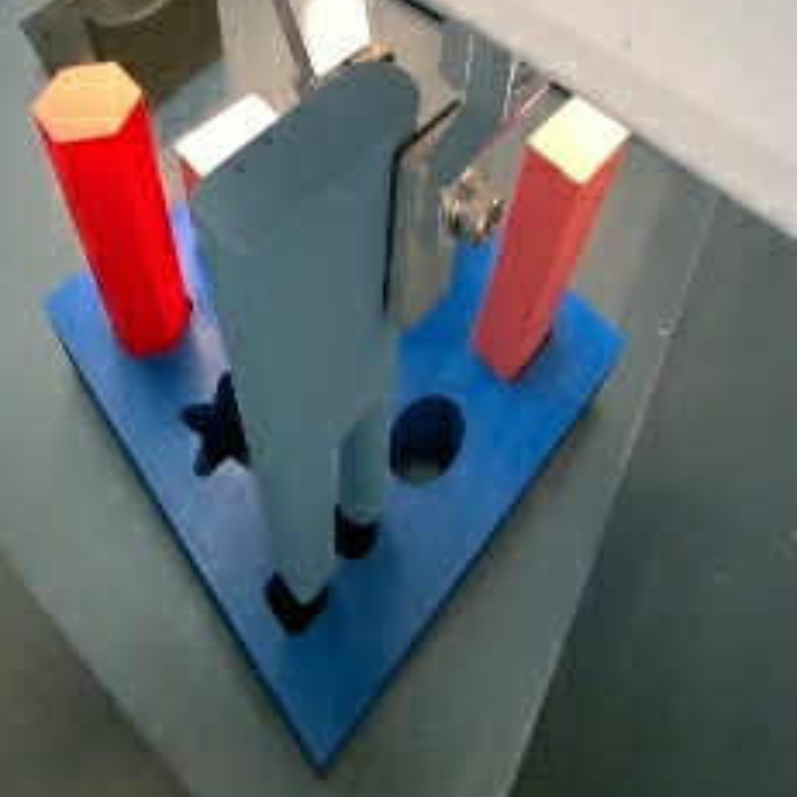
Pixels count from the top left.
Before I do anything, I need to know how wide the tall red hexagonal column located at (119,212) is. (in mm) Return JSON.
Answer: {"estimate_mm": 39}
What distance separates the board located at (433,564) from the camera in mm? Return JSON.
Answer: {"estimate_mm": 238}
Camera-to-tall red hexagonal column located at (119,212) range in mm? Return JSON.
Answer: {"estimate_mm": 223}
